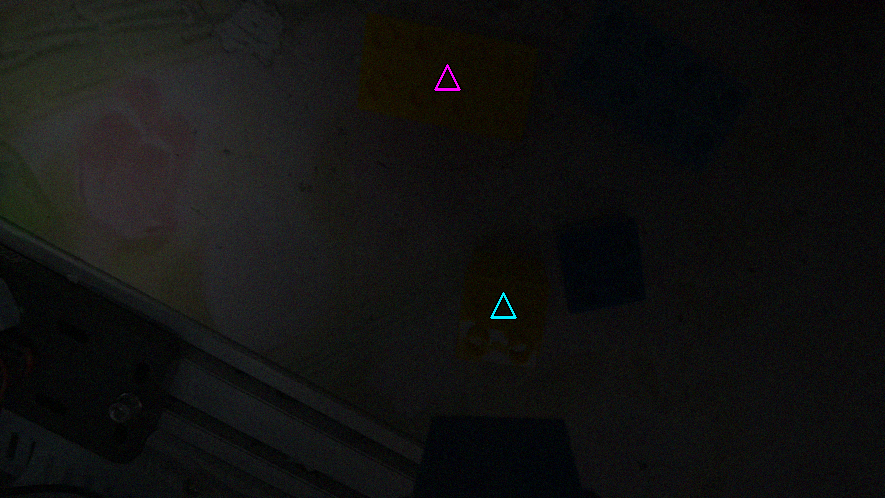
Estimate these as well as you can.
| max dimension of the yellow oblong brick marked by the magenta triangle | 0.063 meters. |
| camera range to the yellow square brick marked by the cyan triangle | 0.164 meters. |
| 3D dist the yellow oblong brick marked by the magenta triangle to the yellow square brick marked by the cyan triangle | 0.081 meters. |
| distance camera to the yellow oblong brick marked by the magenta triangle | 0.164 meters. |
